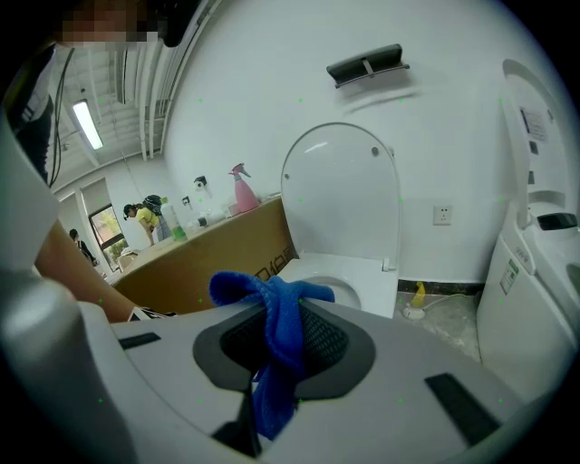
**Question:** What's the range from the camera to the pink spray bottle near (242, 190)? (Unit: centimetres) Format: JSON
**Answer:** {"estimate_cm": 55.8}

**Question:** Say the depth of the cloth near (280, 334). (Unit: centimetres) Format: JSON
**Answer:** {"estimate_cm": 7.8}

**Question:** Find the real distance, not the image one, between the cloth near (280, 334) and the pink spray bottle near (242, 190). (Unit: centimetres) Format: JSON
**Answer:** {"estimate_cm": 57.4}

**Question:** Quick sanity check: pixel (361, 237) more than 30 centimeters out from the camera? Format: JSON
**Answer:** {"estimate": true}

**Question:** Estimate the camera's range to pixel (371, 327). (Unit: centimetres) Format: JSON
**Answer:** {"estimate_cm": 5.4}

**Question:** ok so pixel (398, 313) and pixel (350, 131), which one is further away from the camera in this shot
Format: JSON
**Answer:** {"estimate": "pixel (398, 313)"}

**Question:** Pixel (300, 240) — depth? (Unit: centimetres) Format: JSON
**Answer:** {"estimate_cm": 52.5}

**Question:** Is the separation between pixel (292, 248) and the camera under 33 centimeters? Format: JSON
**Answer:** {"estimate": false}

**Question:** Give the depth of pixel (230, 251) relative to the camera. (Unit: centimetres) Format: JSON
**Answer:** {"estimate_cm": 37.8}

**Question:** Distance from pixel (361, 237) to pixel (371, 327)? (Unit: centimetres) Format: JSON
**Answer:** {"estimate_cm": 35.2}

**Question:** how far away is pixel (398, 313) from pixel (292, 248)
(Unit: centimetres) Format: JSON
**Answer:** {"estimate_cm": 66.2}

